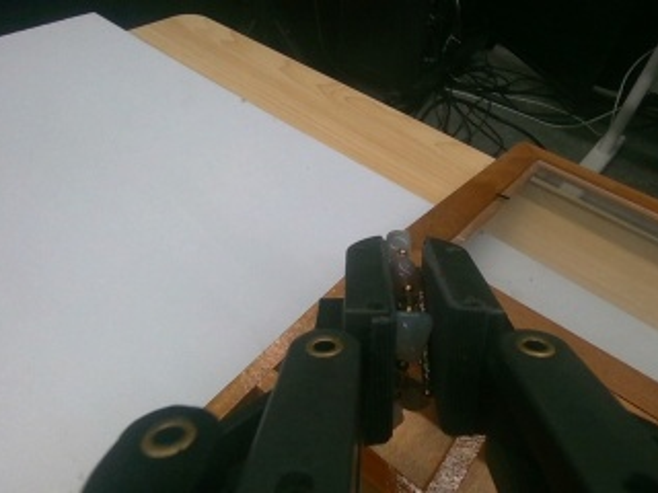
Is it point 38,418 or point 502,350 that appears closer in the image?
point 502,350

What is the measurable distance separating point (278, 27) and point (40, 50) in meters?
1.135

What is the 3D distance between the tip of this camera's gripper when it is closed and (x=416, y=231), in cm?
9.0

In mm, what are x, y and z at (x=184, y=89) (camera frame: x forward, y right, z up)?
(343, -109, 119)

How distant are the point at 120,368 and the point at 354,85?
1.532 meters

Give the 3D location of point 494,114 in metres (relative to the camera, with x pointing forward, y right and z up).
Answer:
(1.616, 0.614, 0.491)

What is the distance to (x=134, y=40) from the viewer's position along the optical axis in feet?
1.280

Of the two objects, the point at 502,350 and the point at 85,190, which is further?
the point at 85,190

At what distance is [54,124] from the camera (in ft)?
1.000

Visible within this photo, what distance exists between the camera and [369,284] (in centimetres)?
8.4

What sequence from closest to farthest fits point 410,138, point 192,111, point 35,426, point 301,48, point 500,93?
1. point 35,426
2. point 192,111
3. point 410,138
4. point 301,48
5. point 500,93

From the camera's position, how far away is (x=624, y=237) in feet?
0.889

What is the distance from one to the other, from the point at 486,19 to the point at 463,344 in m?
2.042

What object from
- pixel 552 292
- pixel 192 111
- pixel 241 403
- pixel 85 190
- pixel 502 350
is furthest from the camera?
pixel 192 111

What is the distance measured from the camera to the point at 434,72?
1648 mm

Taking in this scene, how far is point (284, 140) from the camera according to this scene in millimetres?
307

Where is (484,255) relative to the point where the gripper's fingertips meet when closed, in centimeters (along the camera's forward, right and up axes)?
(12.9, 7.0, 0.3)

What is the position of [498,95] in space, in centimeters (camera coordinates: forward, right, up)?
(169.4, 66.1, 58.7)

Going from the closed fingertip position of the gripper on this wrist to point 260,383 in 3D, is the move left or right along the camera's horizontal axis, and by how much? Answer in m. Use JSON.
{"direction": "left", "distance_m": 0.036}

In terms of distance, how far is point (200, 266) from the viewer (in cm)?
23.1

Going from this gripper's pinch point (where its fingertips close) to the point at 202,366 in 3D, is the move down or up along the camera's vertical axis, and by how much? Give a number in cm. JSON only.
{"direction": "down", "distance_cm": 4.3}

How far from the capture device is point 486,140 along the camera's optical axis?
1.500 m

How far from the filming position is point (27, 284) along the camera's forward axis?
0.220 m

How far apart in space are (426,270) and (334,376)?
0.041 m

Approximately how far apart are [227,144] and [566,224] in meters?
0.228

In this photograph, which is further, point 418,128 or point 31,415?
point 418,128

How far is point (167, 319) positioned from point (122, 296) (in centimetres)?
2.7
